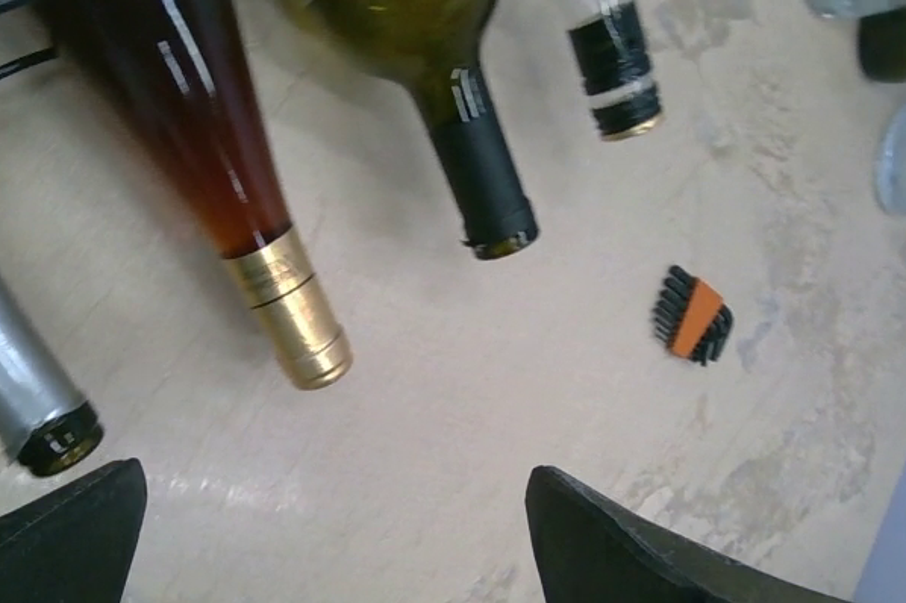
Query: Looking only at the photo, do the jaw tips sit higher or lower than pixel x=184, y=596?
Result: higher
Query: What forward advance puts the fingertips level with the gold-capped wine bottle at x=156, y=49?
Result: 12 cm
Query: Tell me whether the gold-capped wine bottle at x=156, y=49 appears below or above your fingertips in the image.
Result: above
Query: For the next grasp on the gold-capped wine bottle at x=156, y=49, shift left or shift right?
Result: left
